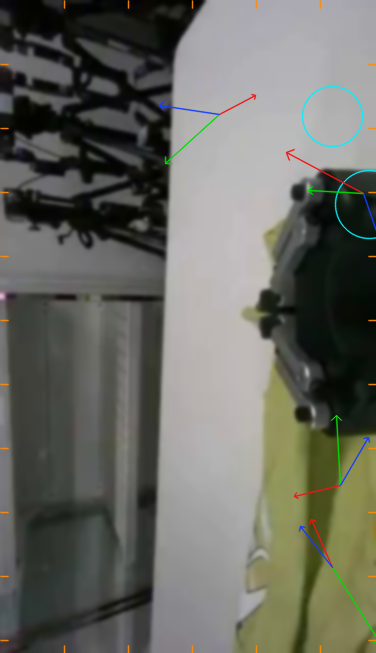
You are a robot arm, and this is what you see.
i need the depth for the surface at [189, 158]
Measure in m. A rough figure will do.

0.48 m.

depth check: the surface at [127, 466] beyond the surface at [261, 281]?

Yes.

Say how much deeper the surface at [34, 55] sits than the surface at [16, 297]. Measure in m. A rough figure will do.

0.30 m.

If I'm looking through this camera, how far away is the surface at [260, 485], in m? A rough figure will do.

0.34 m.

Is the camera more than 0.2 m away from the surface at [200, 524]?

Yes.

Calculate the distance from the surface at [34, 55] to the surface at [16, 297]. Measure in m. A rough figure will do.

0.87 m.

